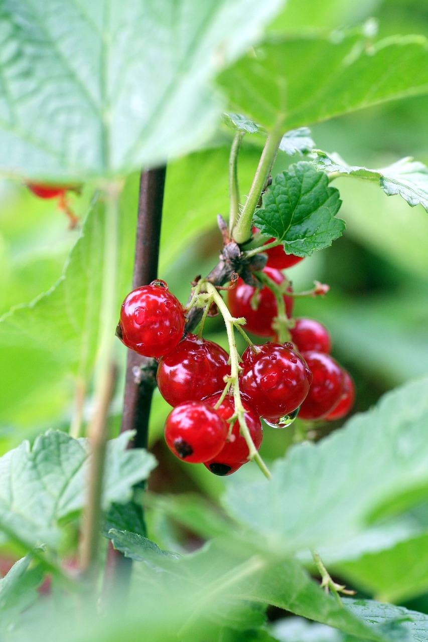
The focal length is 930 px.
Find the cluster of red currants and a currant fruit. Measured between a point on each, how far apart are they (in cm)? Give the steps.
Cluster of red currants: pixel (209, 373), depth: about 12.3 cm
Currant fruit: pixel (151, 320), depth: about 11.9 cm
Offset across the image: about 1.0 cm
Depth offset = 12.3 - 11.9 = 0.4 cm
Distance = sqrt(offset across the image^2 + depth offset^2) = sqrt(1.0^2 + 0.4^2) = 1.1 cm
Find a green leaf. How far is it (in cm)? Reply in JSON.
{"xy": [301, 210], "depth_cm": 12.5}
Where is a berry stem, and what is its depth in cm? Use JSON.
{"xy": [235, 375], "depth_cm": 11.6}
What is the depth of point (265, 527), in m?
0.093
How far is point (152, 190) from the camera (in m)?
0.129
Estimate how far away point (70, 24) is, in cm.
10.6
